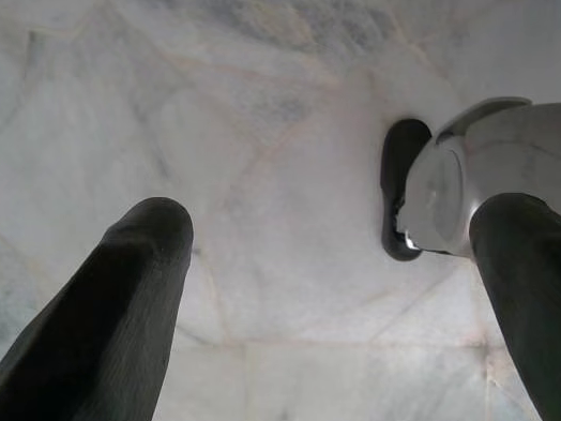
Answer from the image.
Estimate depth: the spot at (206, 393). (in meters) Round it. The camera is 0.66 meters from the spot at (206, 393).
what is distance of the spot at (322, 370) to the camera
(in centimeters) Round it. Around 64 centimeters.
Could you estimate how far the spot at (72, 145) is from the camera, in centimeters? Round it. That's 62 centimeters.
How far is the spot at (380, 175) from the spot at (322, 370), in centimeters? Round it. Roughly 29 centimeters.
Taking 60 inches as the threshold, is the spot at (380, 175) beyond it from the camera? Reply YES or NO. NO.
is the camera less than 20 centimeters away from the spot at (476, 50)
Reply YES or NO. NO.
